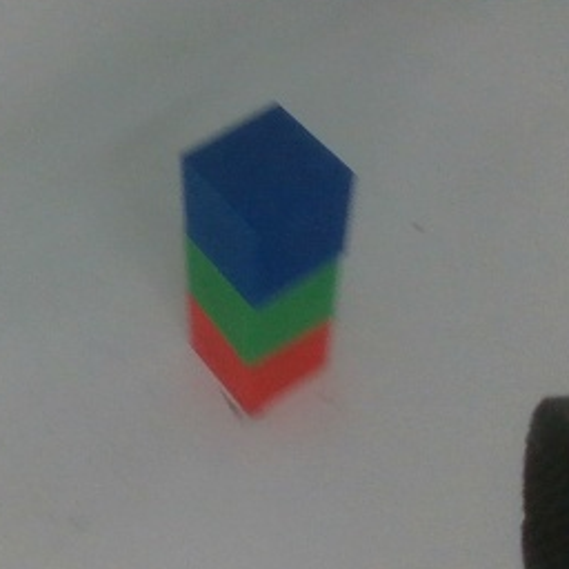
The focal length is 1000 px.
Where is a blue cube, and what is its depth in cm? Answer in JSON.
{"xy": [265, 178], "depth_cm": 39.6}
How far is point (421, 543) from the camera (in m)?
0.448
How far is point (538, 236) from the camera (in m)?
0.544
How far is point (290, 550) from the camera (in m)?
0.450
